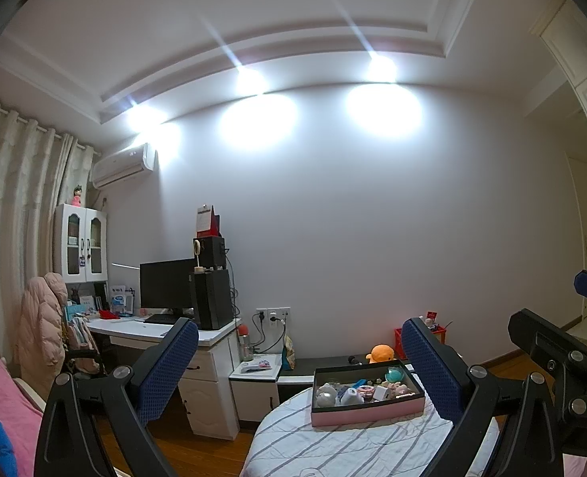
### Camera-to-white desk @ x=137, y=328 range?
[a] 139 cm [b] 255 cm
[a] 139 cm

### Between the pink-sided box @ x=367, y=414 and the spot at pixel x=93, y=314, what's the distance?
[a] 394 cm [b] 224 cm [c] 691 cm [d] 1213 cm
[b] 224 cm

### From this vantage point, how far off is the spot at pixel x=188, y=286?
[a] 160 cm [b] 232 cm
[a] 160 cm

